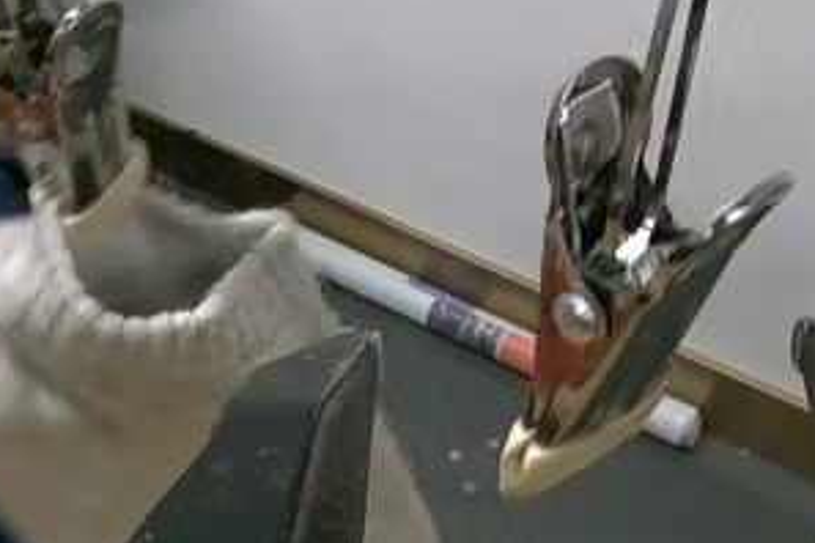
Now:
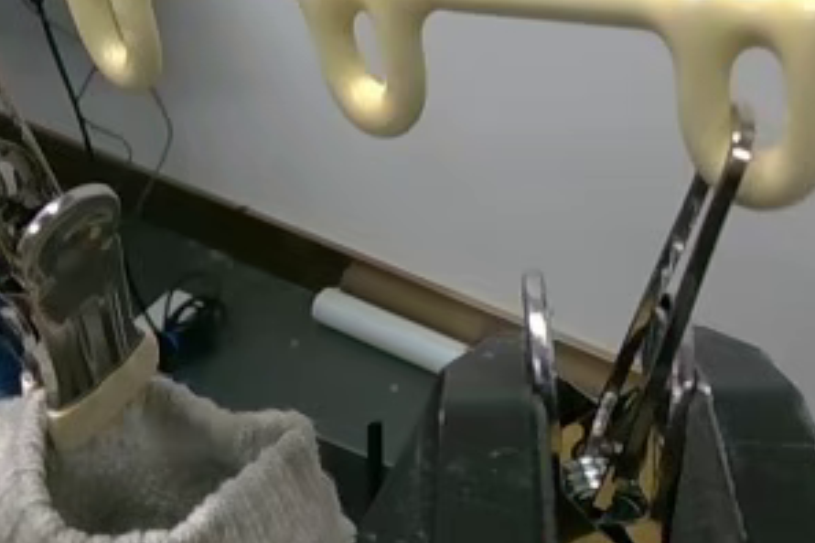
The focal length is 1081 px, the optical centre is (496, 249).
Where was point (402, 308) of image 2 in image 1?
[347, 236]
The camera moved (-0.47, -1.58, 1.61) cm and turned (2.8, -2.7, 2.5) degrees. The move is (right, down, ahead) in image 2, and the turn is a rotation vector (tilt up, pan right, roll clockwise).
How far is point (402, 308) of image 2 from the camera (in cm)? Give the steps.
In image 1: (347, 236)
Lens distortion: small
Without the rotation = (347, 236) rotated by (-2.8, 2.7, -2.5) degrees = (399, 294)
Disparity in y = 294 - 308 = -14 px
Pixels from centre = 294 - 249 = 45 px
Depth = (focal length · move down - pixels from centre · move ahead) / disparity = (1081 · (-1.58) - 45 · 1.61) / (-14) = (-1707.98 - 72.45) / (-14) = -1780.43 / (-14) = 127.2 cm
